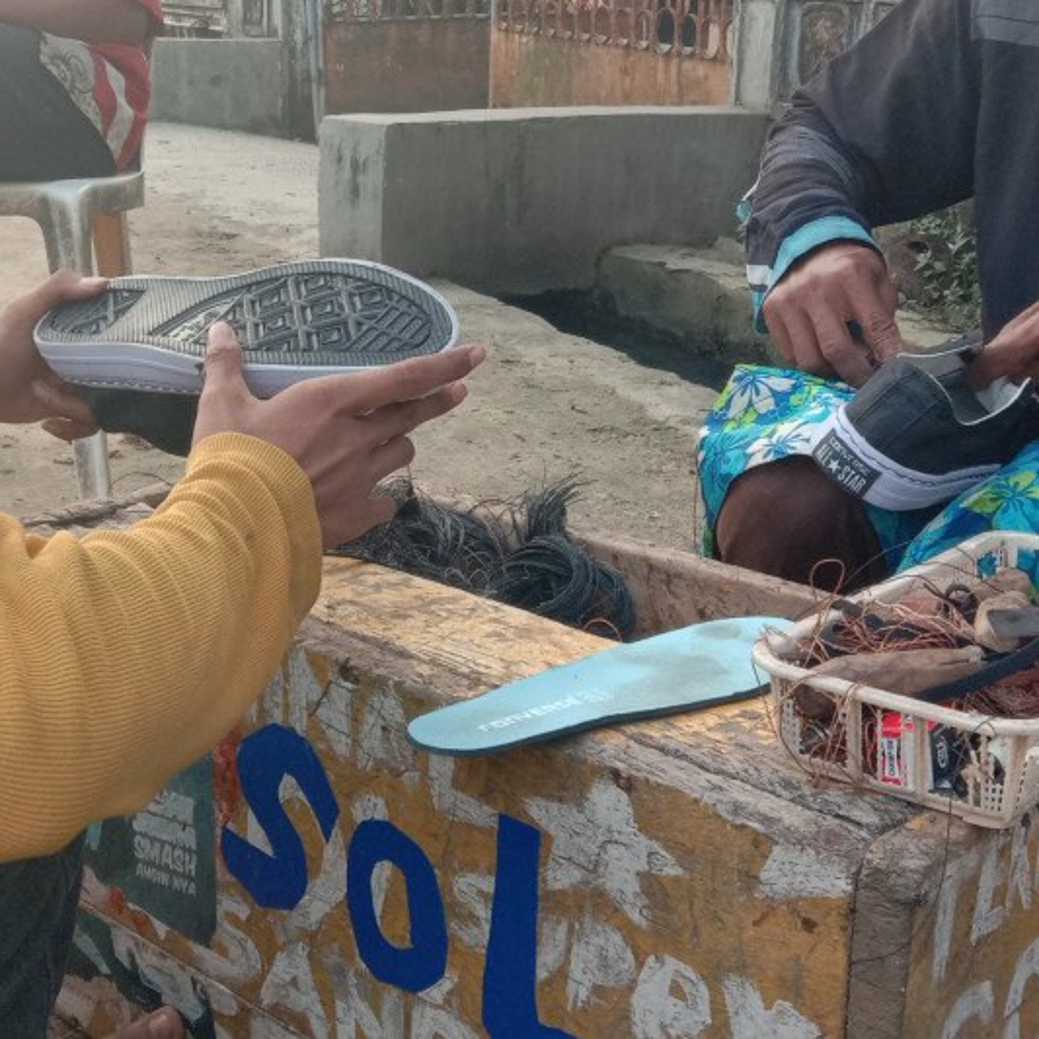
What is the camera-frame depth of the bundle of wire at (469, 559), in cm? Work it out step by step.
Opposite edges: (342, 546), (633, 635)
Physical size parallel to the image plane ≈ 40.2 cm
Size in the image = √((633 − 342)² + (635 − 546)²) = 304 px
Focal length ≈ 1620 px
Depth = focal length × physical size ÷ size in the image = 1620 × 40.2 ÷ 304 = 214.2 cm
